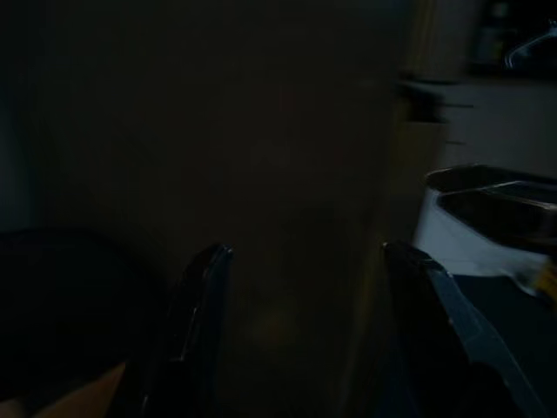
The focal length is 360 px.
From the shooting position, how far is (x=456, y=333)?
2.72 inches

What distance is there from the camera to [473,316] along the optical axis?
72 millimetres

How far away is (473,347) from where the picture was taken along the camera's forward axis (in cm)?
6.6

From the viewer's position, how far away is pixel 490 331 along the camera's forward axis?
6.9 centimetres

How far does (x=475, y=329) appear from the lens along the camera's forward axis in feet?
0.227
